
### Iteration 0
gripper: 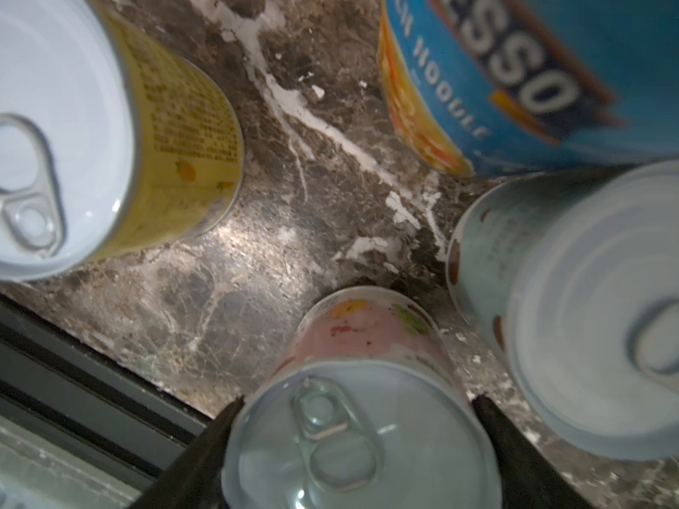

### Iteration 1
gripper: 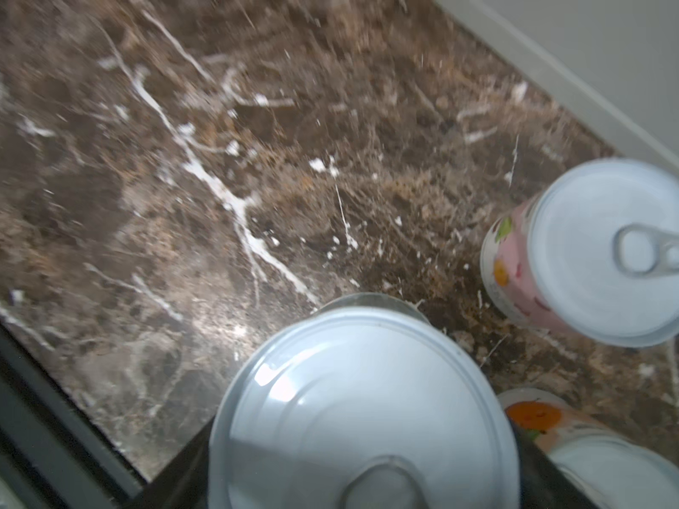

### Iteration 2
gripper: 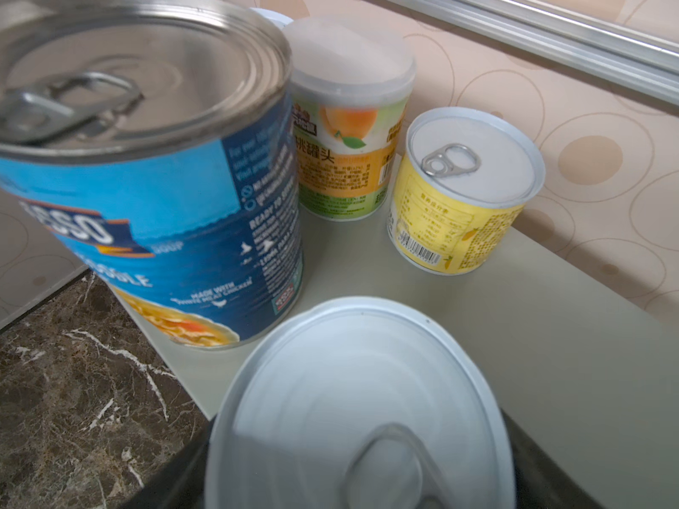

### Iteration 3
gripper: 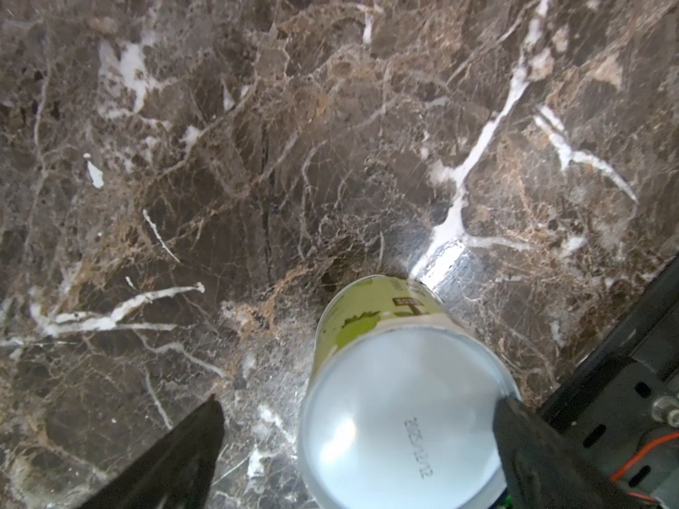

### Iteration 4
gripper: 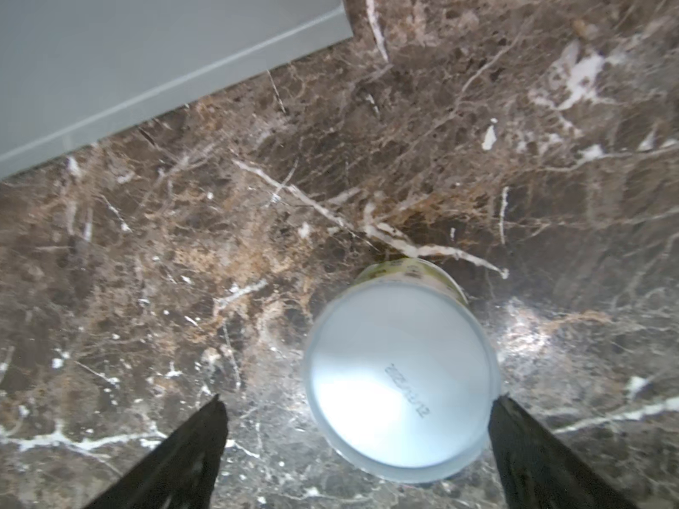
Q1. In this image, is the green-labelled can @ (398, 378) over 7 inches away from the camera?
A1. No

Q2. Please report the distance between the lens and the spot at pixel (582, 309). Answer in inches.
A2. 5.4 inches

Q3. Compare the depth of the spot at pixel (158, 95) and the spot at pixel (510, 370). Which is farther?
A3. The spot at pixel (158, 95)

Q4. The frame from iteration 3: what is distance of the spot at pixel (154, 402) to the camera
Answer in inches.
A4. 6.3 inches

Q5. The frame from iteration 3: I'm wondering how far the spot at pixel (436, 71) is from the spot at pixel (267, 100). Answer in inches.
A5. 3.1 inches

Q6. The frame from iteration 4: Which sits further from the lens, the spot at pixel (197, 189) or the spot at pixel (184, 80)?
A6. The spot at pixel (197, 189)

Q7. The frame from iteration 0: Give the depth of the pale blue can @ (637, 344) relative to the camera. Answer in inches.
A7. 2.7 inches

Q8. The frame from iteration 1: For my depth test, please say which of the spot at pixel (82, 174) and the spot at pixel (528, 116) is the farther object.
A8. The spot at pixel (82, 174)

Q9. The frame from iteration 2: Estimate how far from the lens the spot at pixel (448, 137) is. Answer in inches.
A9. 6.1 inches

